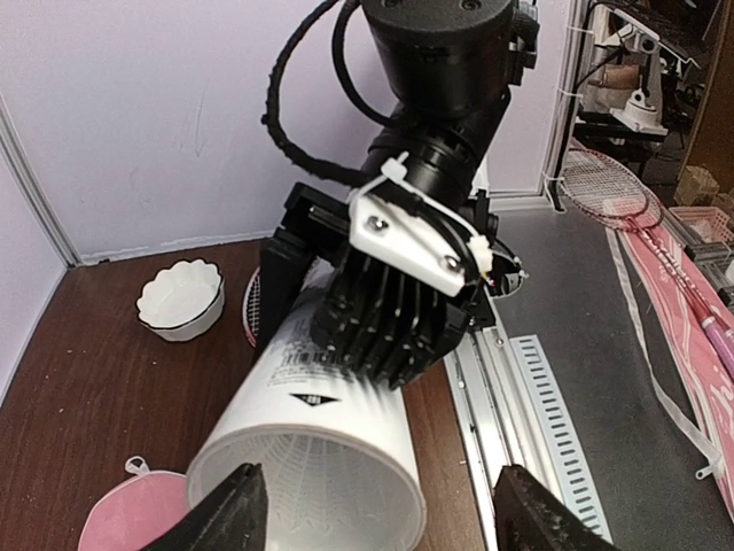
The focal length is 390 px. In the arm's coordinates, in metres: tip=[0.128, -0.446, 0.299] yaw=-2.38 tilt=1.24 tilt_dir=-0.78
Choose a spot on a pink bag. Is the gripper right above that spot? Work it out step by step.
Pink bag: pixel (149, 504)
Spot straight below the gripper: (381, 489)
Error right in the picture: about -0.262 m
Error up in the picture: about 0.037 m (measured in the arm's xy plane; from this camera angle, the point appears below the landing spot)
Picture right, in the arm's axes = (cos(yaw), sin(yaw)) = (cos(-2.38), sin(-2.38)) = (-0.724, -0.690)
Picture up, in the arm's axes = (-sin(yaw), cos(yaw)) = (0.690, -0.724)
Move = error right * picture right + error up * picture up = -0.262 * (-0.724, -0.690) + 0.037 * (0.690, -0.724) = (0.215, 0.154) m
Goal = tip + move = (0.128, -0.446) + (0.215, 0.154) = (0.343, -0.292) m
Length of the move = sqrt(0.215^2 + 0.154^2) = 0.264 m
Lined up (within 0.02 m)? 0.264 >= 0.02, so no
